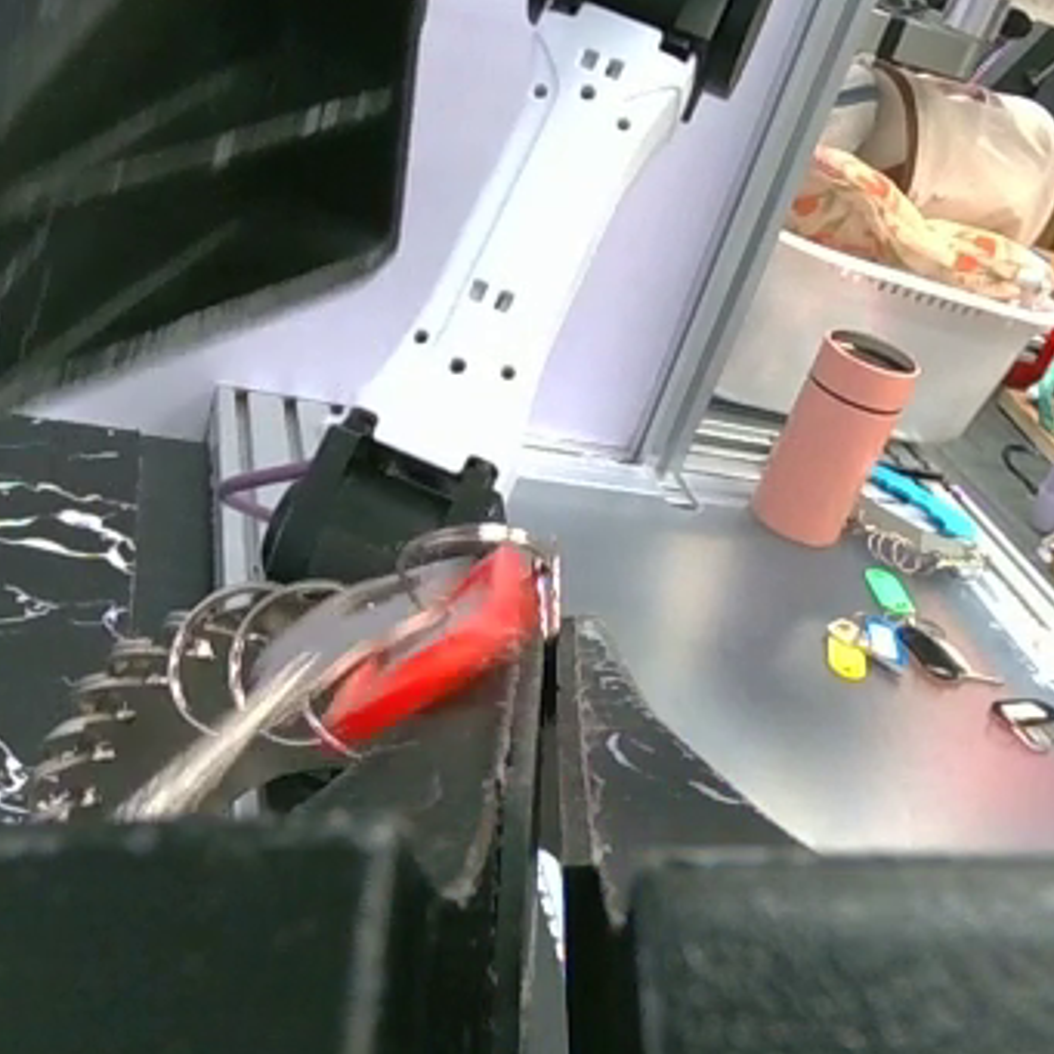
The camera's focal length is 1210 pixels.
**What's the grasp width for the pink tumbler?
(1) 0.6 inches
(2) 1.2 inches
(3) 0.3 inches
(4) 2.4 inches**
4

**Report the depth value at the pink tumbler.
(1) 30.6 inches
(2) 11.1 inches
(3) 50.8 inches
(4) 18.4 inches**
1

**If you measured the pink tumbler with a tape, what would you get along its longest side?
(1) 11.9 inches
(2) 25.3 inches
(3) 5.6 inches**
3

